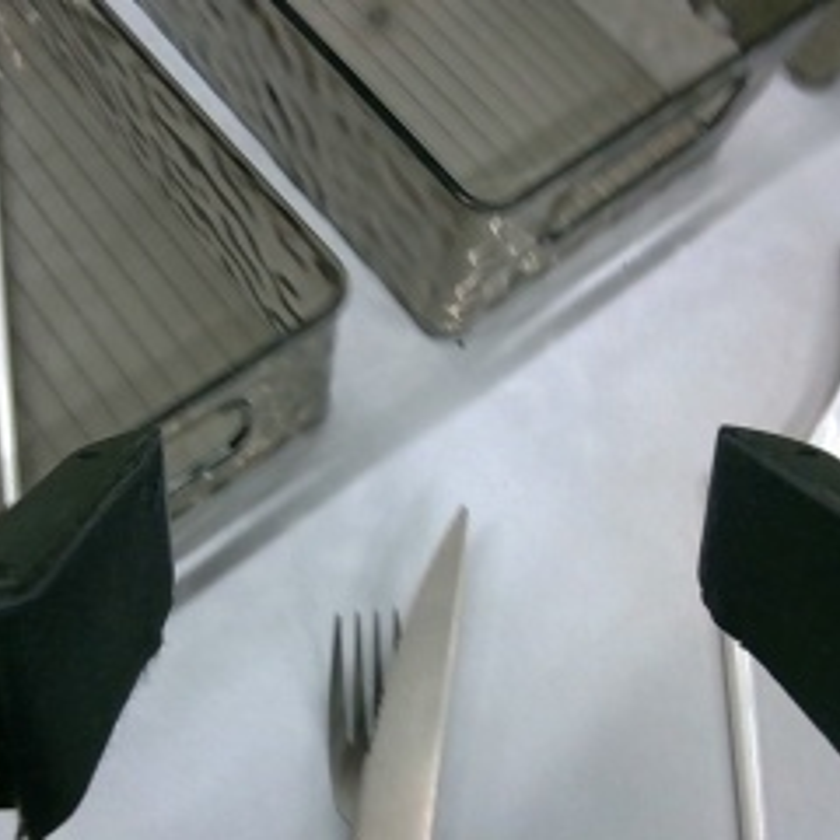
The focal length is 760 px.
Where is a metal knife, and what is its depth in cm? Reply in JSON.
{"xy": [400, 771], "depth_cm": 19.7}
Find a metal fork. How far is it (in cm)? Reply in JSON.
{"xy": [355, 698], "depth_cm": 21.8}
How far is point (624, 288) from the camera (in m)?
0.274
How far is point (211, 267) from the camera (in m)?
0.263
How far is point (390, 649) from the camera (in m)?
0.226
